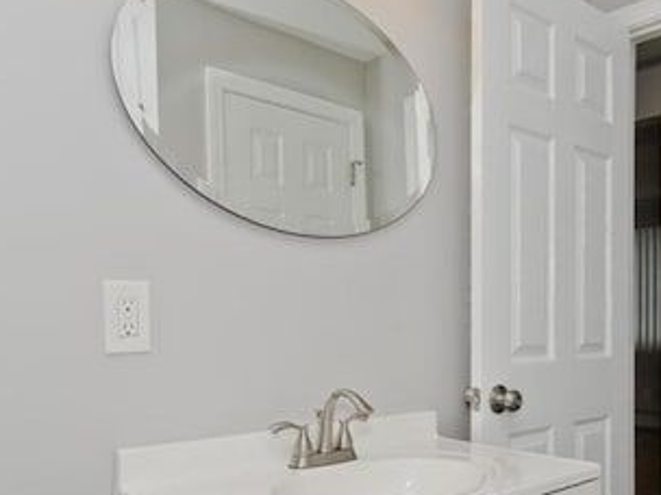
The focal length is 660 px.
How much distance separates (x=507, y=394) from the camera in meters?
1.54

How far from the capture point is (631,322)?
2.04 meters

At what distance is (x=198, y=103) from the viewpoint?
4.48 ft

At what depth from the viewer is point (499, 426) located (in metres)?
1.54

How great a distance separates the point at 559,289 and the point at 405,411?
1.82 feet

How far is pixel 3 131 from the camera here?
1.16 m

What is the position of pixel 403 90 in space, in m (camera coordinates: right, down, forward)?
(0.19, -0.39, 1.69)

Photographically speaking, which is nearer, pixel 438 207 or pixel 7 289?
pixel 7 289

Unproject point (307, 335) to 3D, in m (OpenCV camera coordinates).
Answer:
(-0.05, 0.20, 1.45)

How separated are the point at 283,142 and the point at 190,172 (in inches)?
9.5

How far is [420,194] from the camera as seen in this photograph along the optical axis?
1.69 meters

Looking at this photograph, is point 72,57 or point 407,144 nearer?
point 72,57

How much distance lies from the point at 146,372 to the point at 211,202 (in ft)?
1.16

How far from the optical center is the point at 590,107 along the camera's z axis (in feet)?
6.32

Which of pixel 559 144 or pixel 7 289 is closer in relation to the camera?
pixel 7 289

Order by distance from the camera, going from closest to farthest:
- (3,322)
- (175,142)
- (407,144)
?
(3,322) → (175,142) → (407,144)

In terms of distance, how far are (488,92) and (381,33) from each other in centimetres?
29

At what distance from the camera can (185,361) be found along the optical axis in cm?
128

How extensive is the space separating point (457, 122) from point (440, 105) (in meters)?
0.07

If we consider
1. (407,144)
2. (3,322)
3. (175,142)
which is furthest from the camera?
(407,144)

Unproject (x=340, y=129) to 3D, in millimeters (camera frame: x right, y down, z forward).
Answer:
(31, -266, 1570)

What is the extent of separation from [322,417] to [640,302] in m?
5.64

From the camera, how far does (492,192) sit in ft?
5.21
